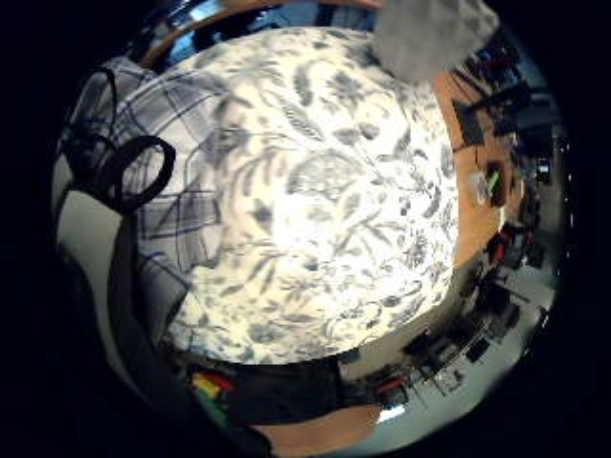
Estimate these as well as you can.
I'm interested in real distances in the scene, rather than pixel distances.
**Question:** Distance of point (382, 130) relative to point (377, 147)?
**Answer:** As the crow flies, point (377, 147) to point (382, 130) is 4.6 centimetres.

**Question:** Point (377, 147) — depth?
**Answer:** In this image, the depth of point (377, 147) is roughly 27.9 centimetres.

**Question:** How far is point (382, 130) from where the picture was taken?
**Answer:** Relative to the camera, point (382, 130) sits at a depth of 27.6 centimetres.

